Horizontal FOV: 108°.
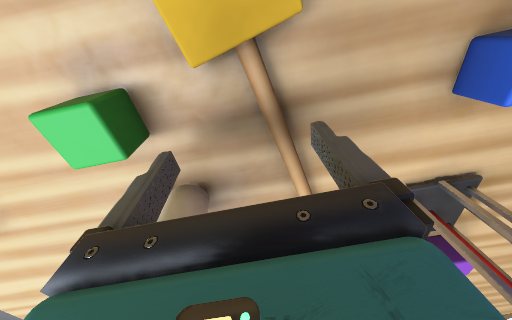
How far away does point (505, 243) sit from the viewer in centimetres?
36.1

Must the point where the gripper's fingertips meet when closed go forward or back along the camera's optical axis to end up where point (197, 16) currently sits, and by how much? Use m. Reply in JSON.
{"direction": "back", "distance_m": 0.030}

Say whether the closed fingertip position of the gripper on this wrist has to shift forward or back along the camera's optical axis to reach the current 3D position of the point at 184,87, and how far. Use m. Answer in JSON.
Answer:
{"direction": "forward", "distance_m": 0.023}

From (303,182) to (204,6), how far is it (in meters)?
0.186

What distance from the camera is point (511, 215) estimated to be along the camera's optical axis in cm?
21.0

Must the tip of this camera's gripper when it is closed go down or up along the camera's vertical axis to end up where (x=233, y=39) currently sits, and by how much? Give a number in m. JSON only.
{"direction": "up", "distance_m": 0.075}

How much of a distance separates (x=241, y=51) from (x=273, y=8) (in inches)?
1.40

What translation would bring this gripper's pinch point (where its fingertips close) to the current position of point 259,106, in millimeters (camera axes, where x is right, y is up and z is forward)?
(15, 44, 36)

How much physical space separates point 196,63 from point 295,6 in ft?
0.257

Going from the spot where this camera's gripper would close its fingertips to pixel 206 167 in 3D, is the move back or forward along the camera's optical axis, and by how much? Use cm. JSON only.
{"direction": "forward", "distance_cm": 7.3}

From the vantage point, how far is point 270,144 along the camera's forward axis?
213 millimetres

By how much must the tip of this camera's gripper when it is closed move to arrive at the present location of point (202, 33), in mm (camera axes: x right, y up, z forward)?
(-25, 76, -25)

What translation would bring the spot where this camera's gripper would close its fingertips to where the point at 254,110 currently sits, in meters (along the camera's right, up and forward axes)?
(0.010, 0.040, 0.038)

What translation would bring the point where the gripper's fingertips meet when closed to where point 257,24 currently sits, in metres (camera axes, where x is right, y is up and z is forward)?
(0.012, 0.083, -0.023)

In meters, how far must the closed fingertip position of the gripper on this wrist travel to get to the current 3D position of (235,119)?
0.054

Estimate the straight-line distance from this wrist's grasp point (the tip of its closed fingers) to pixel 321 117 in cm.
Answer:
10.0

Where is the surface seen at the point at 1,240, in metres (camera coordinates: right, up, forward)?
(-0.370, -0.117, 0.273)

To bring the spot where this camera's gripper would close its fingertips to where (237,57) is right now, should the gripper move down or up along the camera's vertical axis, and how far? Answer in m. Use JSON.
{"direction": "up", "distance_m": 0.080}

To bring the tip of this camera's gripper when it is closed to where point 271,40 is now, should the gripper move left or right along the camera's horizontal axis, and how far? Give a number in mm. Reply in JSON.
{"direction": "right", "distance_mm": 24}

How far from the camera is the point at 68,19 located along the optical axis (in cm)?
14.3
